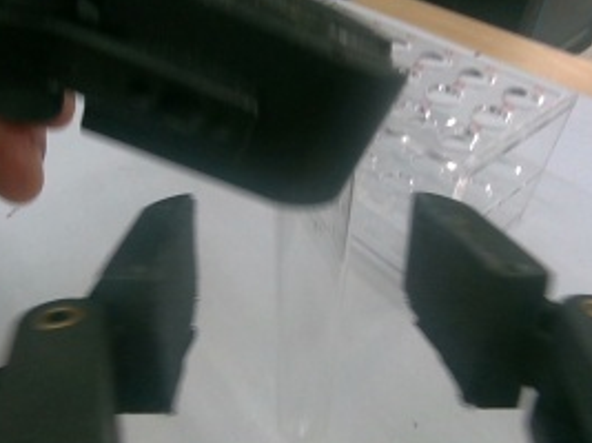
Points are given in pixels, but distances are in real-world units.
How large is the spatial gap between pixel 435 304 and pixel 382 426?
10.6 cm

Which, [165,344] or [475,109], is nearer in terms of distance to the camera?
[165,344]

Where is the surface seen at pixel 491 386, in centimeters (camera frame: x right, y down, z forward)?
(3.4, 2.9, 8.5)

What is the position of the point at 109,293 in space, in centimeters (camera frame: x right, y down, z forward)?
(-2.8, 1.1, 7.1)

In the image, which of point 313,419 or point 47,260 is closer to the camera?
point 313,419

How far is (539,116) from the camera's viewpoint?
0.683 ft

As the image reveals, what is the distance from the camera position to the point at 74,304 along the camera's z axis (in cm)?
7.0

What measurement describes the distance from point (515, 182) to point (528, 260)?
0.594 ft

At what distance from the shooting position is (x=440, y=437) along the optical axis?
18.0 cm

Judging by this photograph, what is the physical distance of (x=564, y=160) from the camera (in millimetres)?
305

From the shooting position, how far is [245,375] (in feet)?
0.641

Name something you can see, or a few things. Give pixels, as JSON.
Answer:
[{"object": "empty clear plastic rack", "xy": [466, 116]}]

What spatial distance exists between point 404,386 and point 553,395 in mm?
127

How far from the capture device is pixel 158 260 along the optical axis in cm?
7.7

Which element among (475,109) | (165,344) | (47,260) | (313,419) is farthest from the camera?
(47,260)

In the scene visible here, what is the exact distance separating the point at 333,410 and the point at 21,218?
0.198 m

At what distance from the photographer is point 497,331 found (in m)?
0.081

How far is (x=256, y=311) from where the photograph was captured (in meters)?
0.219
